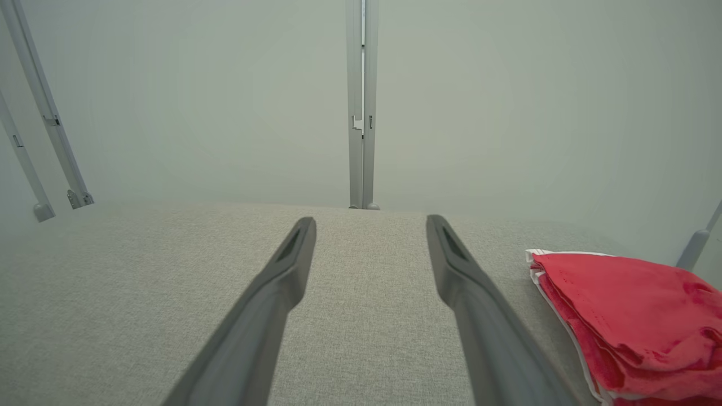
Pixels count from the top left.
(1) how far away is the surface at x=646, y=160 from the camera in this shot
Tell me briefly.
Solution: The surface at x=646, y=160 sits 0.687 metres from the camera.
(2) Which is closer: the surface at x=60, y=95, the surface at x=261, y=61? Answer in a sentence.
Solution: Looking at the surface at x=60, y=95 and the surface at x=261, y=61, what sits nearer the lens is the surface at x=261, y=61.
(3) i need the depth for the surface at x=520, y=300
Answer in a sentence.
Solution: Seen from the camera, the surface at x=520, y=300 lies at a depth of 0.305 metres.
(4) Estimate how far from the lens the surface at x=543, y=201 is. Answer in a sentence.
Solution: From the lens, the surface at x=543, y=201 is about 0.773 metres away.
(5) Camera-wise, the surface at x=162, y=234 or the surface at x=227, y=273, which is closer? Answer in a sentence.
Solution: Of the surface at x=162, y=234 and the surface at x=227, y=273, the one in front from the camera's view is the surface at x=227, y=273.
